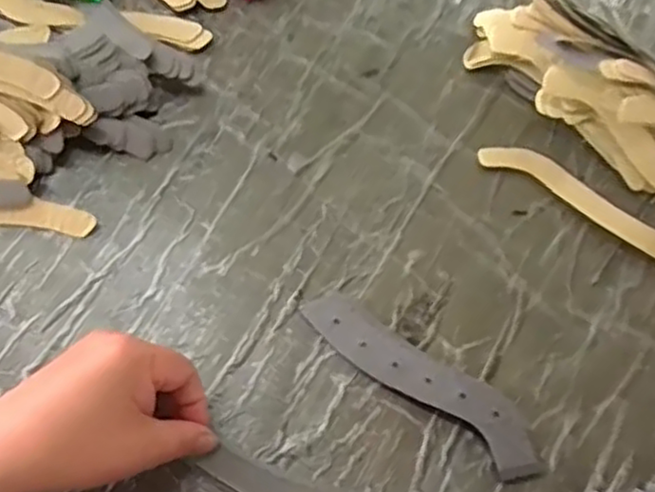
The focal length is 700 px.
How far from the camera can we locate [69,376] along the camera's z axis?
32.7cm

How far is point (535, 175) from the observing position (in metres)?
0.49

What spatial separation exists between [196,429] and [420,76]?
0.961 feet

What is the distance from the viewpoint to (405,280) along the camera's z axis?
451 mm

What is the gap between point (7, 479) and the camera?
30.5 centimetres

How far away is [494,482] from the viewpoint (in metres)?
0.40

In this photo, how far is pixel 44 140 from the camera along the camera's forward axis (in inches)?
17.65

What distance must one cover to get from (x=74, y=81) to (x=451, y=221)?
0.26 metres

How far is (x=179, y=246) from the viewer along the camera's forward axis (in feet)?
1.46

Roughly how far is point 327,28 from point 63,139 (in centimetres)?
20.2

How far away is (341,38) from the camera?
0.52m

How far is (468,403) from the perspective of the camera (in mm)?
410

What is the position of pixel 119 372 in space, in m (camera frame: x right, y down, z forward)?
(-0.103, 0.063, 0.330)

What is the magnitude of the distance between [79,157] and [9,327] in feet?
0.40

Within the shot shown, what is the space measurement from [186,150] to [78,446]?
224 mm

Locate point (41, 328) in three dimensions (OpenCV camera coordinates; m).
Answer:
(-0.177, 0.051, 0.413)

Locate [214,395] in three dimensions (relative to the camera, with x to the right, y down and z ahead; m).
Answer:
(-0.069, 0.091, 0.406)

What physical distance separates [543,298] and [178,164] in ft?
0.82
